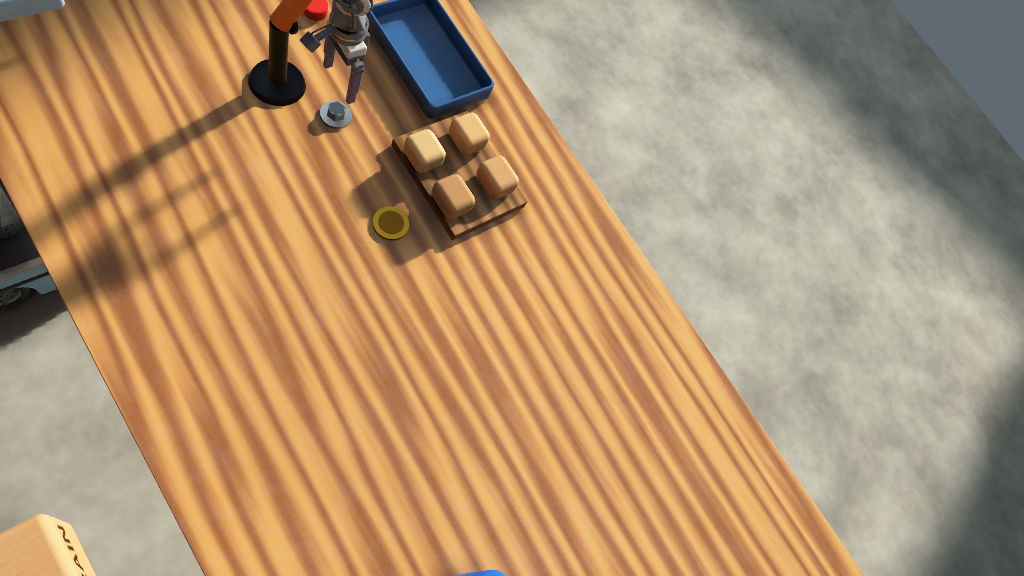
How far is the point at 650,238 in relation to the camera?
2.730 meters

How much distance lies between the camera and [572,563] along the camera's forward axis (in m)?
1.369

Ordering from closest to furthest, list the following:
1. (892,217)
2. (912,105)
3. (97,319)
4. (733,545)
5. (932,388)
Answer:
1. (97,319)
2. (733,545)
3. (932,388)
4. (892,217)
5. (912,105)

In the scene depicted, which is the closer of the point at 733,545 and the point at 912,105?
the point at 733,545

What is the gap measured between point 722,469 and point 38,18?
66.33 inches

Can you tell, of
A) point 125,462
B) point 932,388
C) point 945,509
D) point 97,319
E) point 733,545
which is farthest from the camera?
point 932,388

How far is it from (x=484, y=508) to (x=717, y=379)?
2.022 feet

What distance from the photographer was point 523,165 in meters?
1.685

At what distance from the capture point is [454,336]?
147.0 cm

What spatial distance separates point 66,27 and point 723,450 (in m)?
1.623

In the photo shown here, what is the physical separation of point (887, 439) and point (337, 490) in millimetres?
2244

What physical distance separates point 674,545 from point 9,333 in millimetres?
1793

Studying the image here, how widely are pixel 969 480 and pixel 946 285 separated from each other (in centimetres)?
84.2

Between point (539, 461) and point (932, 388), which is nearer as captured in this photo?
point (539, 461)

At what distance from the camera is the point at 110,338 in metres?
1.270

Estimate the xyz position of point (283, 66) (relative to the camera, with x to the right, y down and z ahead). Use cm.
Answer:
(-47.4, -45.9, 149.8)

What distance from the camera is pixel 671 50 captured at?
3.156m

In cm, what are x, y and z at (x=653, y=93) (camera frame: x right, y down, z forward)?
(59.2, -81.3, 302.3)

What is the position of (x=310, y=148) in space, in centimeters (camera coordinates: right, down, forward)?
(-42.7, -29.6, 153.2)

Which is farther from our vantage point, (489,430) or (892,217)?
(892,217)

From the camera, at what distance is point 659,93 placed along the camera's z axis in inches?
119.45

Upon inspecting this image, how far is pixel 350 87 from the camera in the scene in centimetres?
139.5

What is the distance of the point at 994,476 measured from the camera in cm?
280.6
